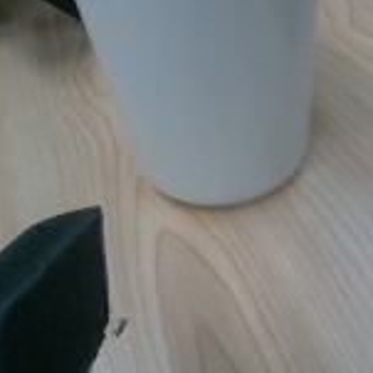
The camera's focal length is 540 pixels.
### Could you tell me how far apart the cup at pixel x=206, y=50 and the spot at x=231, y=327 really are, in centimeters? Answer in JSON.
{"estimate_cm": 7.9}

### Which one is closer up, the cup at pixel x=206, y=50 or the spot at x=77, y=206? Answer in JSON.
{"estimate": "cup at pixel x=206, y=50"}

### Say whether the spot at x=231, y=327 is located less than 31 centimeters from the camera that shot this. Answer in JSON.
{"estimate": true}

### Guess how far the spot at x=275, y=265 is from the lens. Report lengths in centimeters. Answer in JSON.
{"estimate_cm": 16.9}

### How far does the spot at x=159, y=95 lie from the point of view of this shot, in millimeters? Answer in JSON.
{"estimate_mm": 155}

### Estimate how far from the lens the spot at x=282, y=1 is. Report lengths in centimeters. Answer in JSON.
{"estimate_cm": 13.8}

